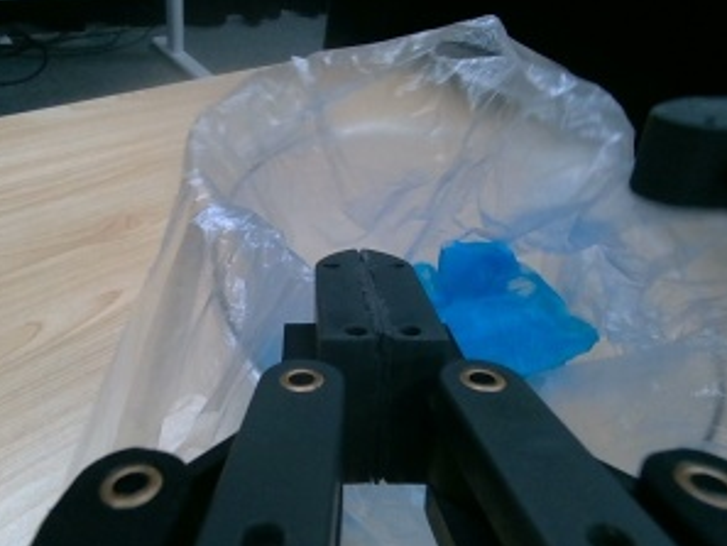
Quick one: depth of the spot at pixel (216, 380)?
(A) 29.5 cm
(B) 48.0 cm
A
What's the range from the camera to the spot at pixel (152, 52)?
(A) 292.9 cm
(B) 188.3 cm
B
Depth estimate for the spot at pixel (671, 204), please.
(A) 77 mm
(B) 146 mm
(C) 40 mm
B
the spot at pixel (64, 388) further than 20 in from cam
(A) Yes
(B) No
B
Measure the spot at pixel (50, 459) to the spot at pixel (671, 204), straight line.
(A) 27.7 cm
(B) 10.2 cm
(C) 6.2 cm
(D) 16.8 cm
A
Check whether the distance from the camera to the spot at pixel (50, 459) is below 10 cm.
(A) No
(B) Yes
A
